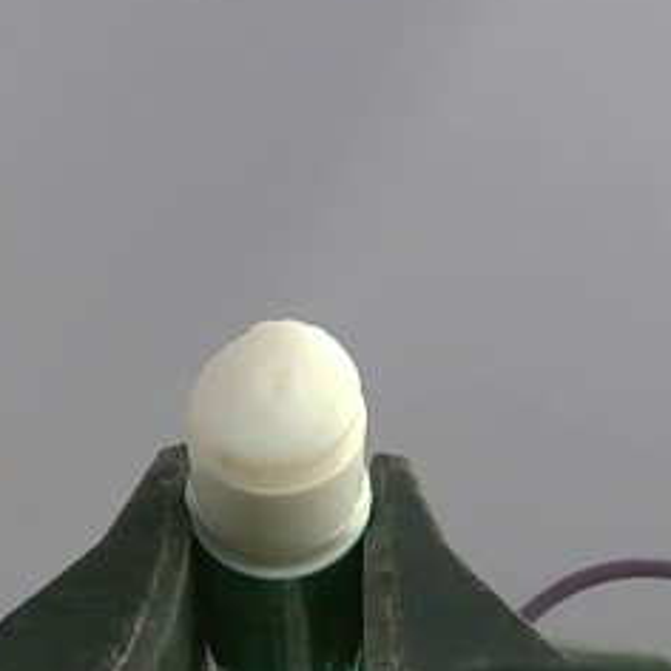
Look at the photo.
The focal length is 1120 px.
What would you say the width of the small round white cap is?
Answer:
0.017 m
